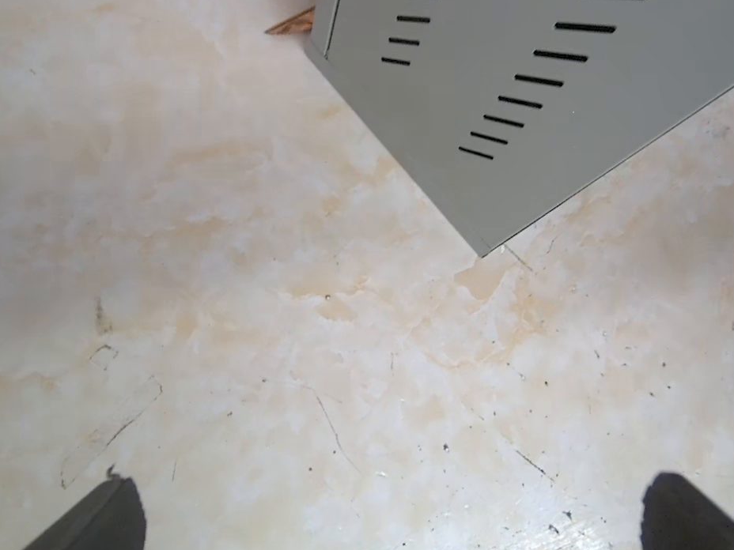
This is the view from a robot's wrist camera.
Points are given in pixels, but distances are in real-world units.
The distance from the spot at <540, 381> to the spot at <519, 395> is 0.8 in.
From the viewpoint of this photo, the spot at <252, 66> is 15.9 in away.
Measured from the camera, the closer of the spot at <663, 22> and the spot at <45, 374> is the spot at <663, 22>.
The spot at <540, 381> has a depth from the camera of 15.7 in.
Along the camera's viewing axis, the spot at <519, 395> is 15.5 in out.
